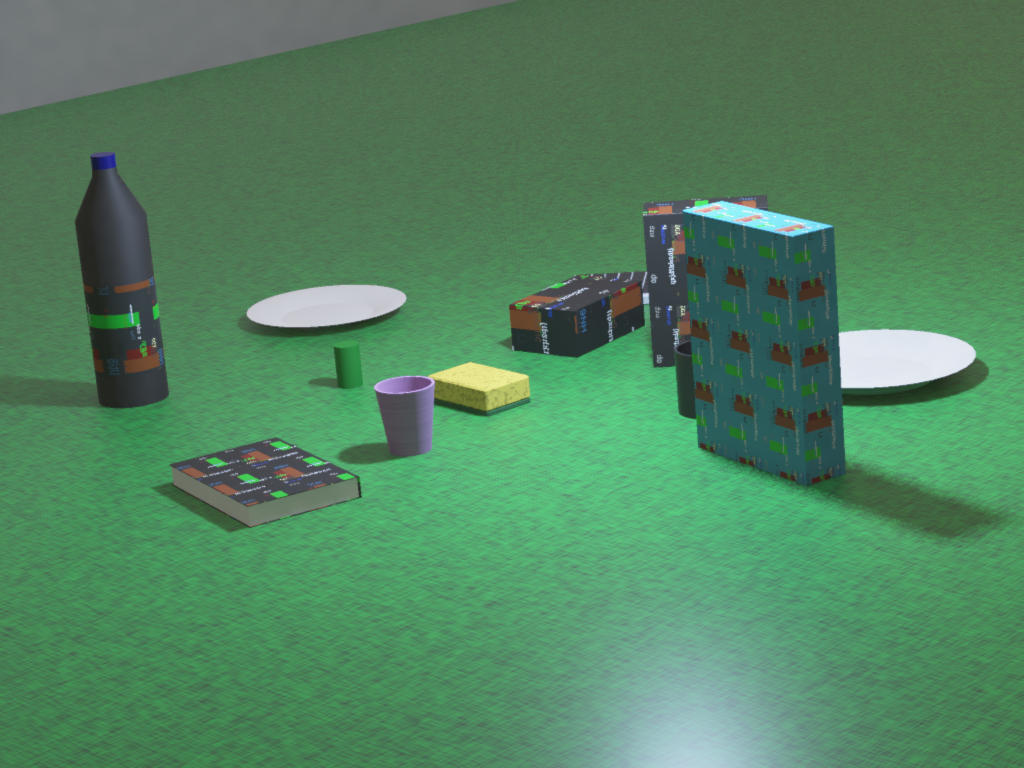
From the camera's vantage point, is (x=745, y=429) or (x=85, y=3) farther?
(x=85, y=3)

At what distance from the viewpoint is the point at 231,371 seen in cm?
328.6

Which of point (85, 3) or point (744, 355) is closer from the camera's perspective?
point (744, 355)

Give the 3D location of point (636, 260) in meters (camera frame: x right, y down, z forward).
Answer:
(0.179, -0.178, 3.679)

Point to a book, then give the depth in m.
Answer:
(265, 482), 2.753 m

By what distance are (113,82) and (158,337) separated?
251.0 cm

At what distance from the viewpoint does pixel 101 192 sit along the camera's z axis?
10.192 ft

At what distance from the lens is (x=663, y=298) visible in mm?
3114

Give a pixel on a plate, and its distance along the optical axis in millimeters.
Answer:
(326, 307), 3549 millimeters

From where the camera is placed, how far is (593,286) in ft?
10.843

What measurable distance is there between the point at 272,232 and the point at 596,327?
0.968 m

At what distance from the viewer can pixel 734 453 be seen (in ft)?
9.078

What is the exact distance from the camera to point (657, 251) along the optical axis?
3.098 meters

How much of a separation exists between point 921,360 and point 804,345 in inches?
18.43

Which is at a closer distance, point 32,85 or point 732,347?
point 732,347

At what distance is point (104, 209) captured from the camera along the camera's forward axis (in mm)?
3102

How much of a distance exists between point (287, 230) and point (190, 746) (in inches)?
78.09

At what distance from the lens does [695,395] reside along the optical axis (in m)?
2.806

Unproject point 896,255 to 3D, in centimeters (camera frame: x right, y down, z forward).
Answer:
(53.9, -18.0, 358.0)
